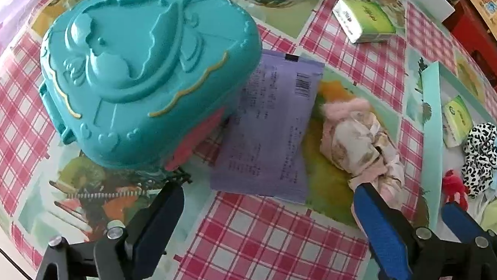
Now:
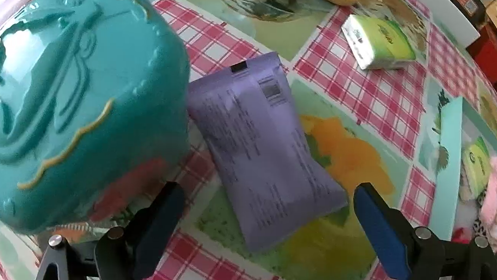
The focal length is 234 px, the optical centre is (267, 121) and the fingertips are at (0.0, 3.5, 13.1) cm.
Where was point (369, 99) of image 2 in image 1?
[361, 66]
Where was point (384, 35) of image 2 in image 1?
[368, 14]
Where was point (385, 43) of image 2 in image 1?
[370, 21]
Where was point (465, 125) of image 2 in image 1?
[443, 85]
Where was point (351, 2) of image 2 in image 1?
out of view
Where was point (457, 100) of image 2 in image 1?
[434, 65]
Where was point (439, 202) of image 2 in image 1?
[428, 149]
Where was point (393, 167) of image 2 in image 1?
[386, 119]
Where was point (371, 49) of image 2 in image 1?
[359, 26]
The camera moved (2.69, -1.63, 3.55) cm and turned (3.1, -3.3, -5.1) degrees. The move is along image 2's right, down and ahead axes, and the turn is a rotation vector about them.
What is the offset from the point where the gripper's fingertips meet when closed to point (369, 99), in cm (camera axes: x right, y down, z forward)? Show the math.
In image 1: (361, 66)
Lens distortion: too large to triangulate
Depth by eye ~ 17.4 cm
Right of the camera ~ 8.2 cm
Down from the camera ~ -1.8 cm
From the fingertips = (right, down, depth) - fingertips = (8.2, -1.8, 17.4) - (0.0, 3.5, 13.1) = (8.2, -5.3, 4.3) cm
Is that point where the fingertips would close? no
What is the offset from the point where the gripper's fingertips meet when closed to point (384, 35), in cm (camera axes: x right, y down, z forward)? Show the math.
In image 1: (368, 14)
Lens distortion: too large to triangulate
Depth by eye ~ 17.8 cm
Right of the camera ~ 10.4 cm
Down from the camera ~ -7.7 cm
From the fingertips = (right, down, depth) - fingertips = (10.4, -7.7, 17.8) - (0.0, 3.5, 13.1) = (10.4, -11.2, 4.7) cm
Is that point where the fingertips would close? no
